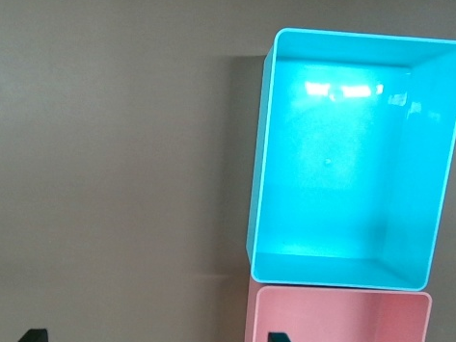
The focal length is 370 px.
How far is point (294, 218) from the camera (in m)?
0.587
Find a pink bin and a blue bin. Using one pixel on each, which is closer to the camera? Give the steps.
Pink bin: at (360, 337), depth ~ 61.8 cm
Blue bin: at (358, 122), depth ~ 55.8 cm
Depths: 55.8 < 61.8
Closer: blue bin
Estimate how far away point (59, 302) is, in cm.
60.7
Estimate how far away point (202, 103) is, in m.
0.551
